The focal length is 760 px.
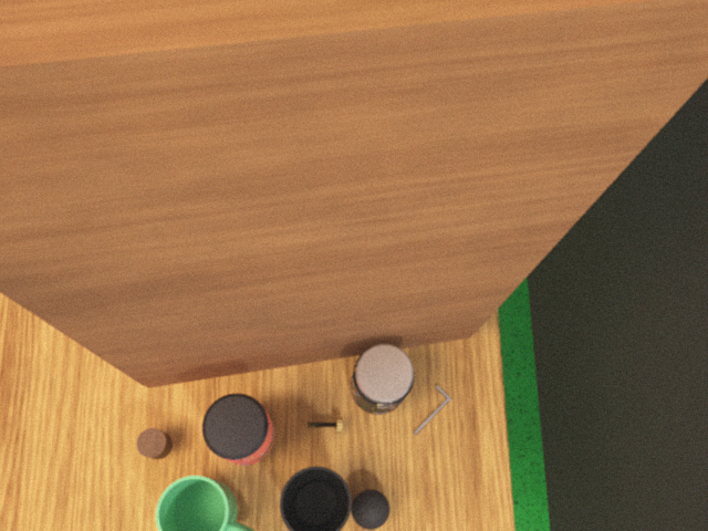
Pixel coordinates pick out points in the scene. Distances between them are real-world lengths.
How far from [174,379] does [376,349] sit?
9.42 inches

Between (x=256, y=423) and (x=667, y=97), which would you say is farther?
(x=256, y=423)

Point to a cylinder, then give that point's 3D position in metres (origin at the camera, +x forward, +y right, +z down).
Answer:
(154, 444), at (0.835, -0.216, 0.194)

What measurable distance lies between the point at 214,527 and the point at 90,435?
0.576ft

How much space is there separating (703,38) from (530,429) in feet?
4.63

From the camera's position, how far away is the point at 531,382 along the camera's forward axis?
1.66m

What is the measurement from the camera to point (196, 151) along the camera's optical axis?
34.6 centimetres

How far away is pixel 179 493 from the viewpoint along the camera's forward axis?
0.85m

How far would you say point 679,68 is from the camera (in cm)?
34.0

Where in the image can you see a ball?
(370,509)

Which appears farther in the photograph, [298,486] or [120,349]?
[298,486]

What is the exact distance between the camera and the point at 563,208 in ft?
1.66

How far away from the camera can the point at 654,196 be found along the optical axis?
106.7 cm

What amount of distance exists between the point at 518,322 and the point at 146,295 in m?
1.27

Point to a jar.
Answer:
[382,378]

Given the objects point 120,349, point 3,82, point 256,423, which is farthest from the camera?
point 256,423

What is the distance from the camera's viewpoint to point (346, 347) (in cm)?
85.5

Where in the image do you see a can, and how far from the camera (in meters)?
(238, 429), 0.763 meters

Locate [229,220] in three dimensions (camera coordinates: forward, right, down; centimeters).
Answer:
(43.3, -7.0, -2.5)

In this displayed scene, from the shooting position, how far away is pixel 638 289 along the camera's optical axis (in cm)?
112.2

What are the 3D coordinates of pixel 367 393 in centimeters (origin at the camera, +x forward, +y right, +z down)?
(79.2, 1.5, 13.3)
